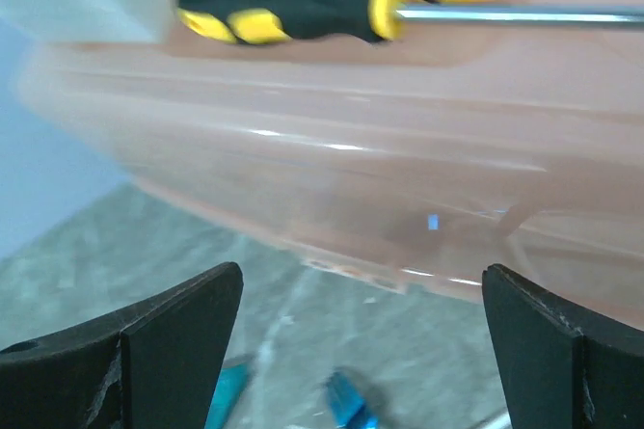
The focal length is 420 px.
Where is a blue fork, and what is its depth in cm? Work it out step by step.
Position in the image: (354, 418)
Endpoints: (336, 421), (365, 400)
Size in pixels = √((365 − 336)² + (421 − 400)²) = 36 px
Actual size ≈ 2.7 cm
Depth = focal length × actual size ÷ size in pixels = 420 × 2.7 ÷ 36 = 31.5 cm
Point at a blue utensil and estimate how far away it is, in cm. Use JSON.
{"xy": [232, 380], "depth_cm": 35.8}
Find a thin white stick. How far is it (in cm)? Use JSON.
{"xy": [498, 421], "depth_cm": 27.3}
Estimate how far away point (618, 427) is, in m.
0.07
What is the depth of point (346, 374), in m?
0.33
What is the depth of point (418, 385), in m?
0.30
